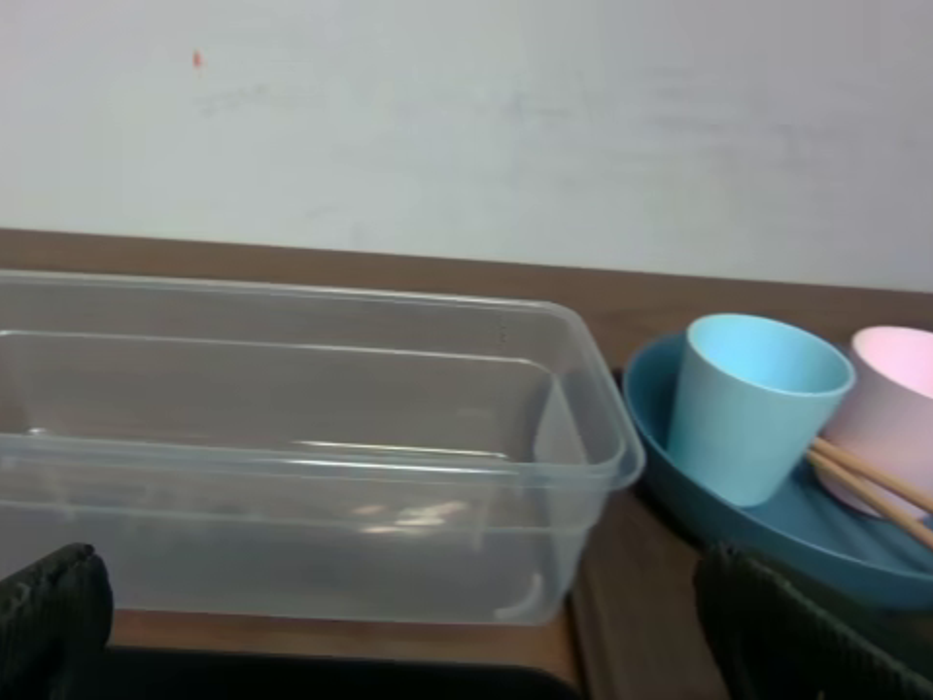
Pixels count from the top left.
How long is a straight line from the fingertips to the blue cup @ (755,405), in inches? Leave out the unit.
10.0
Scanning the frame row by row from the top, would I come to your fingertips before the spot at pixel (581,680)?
yes
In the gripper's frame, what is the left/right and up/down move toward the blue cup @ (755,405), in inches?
right 6.5; down 3.0
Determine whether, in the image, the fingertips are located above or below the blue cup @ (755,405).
below
